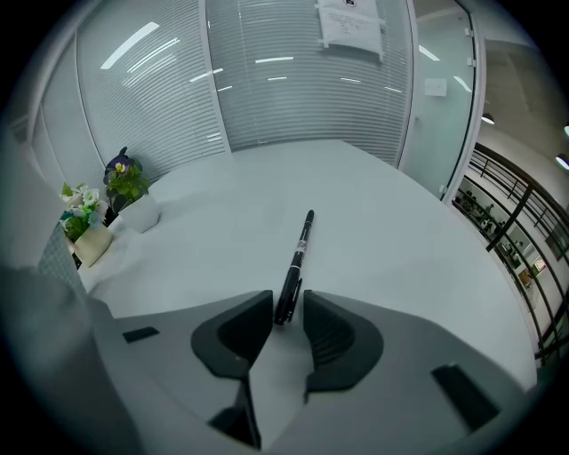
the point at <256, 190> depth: 26 cm
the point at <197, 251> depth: 16 cm
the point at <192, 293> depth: 12 cm
